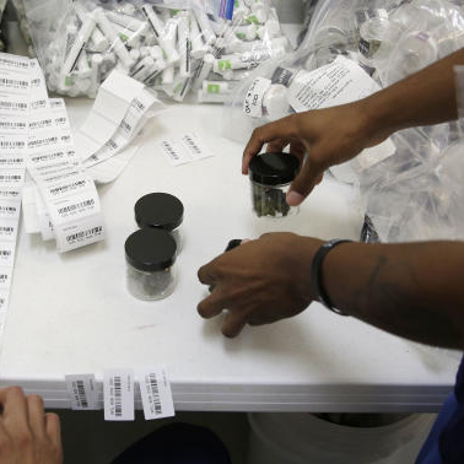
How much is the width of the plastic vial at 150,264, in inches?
The plastic vial at 150,264: about 2.1in.

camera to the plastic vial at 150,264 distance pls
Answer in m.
Estimated at 0.816m.

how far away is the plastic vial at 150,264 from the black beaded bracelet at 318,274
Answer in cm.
It's about 20.4cm.

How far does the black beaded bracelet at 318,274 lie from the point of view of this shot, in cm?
It's roughly 68.8cm from the lens.

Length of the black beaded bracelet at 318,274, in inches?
I'd put the black beaded bracelet at 318,274 at 2.4in.

